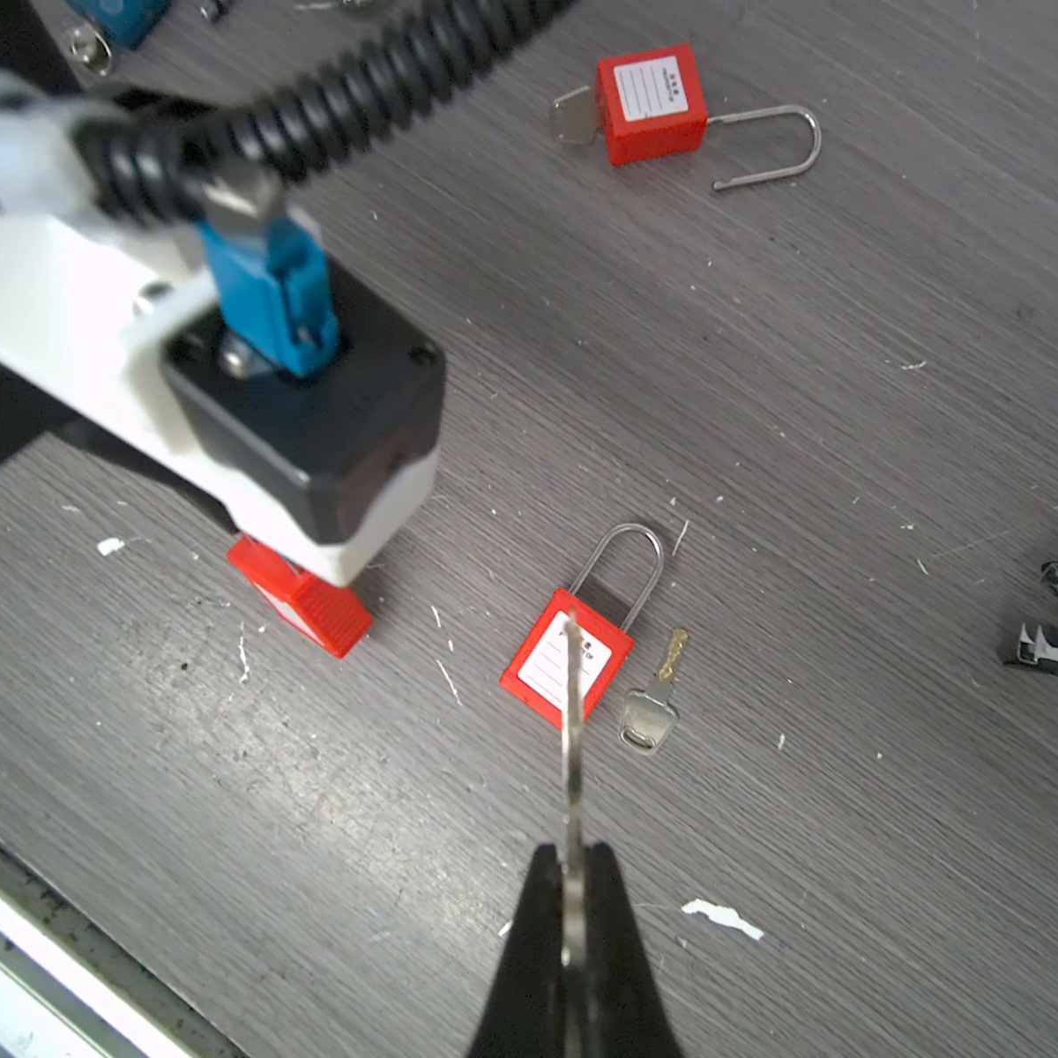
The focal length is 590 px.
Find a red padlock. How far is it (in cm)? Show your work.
Location: (536, 677)
Edges: (552, 595), (633, 646)
Size in pixels = √((633 - 552)² + (646 - 595)²) = 96 px
True size ≈ 3.8 cm
Distance from the camera = focal length · true size / size in pixels = 590 · 3.8 / 96 = 23.4 cm
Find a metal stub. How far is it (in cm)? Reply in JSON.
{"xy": [571, 108], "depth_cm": 28.4}
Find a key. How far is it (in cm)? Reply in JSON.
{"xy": [648, 714], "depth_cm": 25.7}
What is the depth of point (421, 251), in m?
0.286
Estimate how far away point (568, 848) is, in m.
0.095
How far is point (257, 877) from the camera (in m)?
0.250
